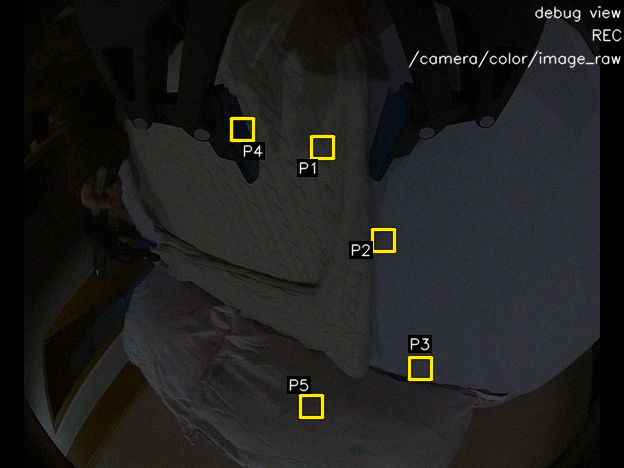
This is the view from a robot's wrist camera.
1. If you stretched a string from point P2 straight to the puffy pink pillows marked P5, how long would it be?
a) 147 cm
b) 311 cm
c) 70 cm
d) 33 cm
d) 33 cm
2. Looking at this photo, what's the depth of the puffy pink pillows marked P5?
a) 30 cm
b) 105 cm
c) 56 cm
a) 30 cm
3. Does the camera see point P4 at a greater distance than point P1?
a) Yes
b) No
b) No
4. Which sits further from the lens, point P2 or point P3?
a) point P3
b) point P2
a) point P3
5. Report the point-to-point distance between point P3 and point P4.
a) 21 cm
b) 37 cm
b) 37 cm
